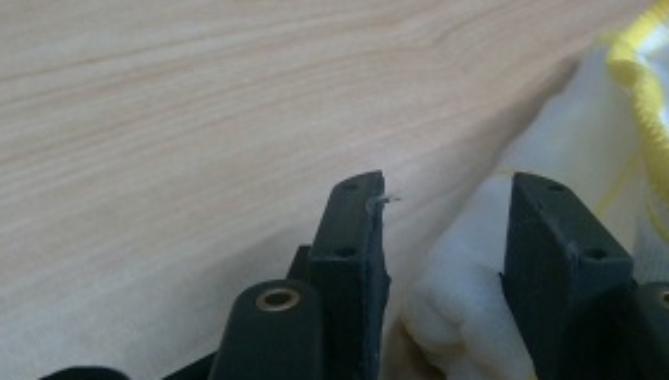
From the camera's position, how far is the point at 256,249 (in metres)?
0.135

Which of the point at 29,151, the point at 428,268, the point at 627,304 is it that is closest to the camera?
the point at 627,304

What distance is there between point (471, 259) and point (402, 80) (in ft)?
0.290

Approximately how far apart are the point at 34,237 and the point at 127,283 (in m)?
0.025

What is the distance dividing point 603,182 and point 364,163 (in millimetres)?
67

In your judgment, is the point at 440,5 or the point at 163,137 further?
the point at 440,5

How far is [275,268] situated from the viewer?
0.132 meters

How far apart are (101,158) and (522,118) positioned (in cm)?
12.7

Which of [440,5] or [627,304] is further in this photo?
[440,5]

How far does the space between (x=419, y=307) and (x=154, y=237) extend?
0.230ft

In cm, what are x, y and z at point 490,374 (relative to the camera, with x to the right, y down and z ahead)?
(2.9, 3.4, 9.2)

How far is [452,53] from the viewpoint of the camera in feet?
0.599

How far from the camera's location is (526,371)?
85 millimetres

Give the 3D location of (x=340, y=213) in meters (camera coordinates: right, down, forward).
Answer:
(0.001, 0.004, 0.087)

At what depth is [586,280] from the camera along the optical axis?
6.8 centimetres

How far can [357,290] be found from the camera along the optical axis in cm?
7.4

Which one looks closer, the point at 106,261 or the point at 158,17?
the point at 106,261

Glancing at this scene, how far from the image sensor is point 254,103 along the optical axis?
0.160m

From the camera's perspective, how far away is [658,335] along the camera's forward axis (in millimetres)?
58

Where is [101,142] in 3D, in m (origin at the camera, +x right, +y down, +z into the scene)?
(-0.062, -0.013, 0.148)

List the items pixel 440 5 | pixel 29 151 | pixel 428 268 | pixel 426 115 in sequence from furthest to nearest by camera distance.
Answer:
pixel 440 5 > pixel 426 115 > pixel 29 151 > pixel 428 268

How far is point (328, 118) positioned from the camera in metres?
0.160

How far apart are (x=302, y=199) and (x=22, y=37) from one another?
97 millimetres
